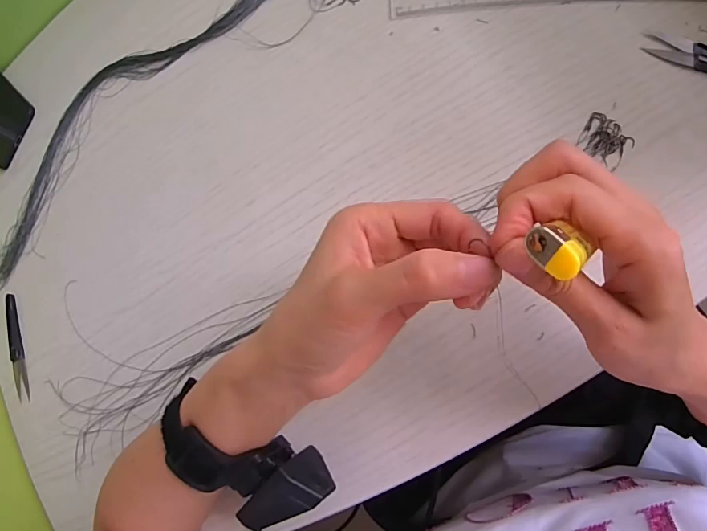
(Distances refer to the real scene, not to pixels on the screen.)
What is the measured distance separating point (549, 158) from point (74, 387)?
0.406 metres

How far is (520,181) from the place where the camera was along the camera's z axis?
0.604 ft

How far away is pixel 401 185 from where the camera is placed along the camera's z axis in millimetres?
310

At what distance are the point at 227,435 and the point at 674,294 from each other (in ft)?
0.710

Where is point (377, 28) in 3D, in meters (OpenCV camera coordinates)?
(0.013, -0.173, 0.334)

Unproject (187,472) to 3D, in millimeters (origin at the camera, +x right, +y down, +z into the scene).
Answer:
(-96, 114, 247)

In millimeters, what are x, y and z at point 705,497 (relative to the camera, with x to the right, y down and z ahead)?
(188, 137, 201)

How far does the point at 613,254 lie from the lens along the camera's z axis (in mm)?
162

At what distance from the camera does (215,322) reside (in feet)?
1.108

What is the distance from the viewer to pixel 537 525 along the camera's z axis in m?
0.236

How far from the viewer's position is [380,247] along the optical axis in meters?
0.211

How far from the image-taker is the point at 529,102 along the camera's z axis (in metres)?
0.292

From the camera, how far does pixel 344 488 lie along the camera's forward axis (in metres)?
0.294

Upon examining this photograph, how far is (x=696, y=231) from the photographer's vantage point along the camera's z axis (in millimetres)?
249
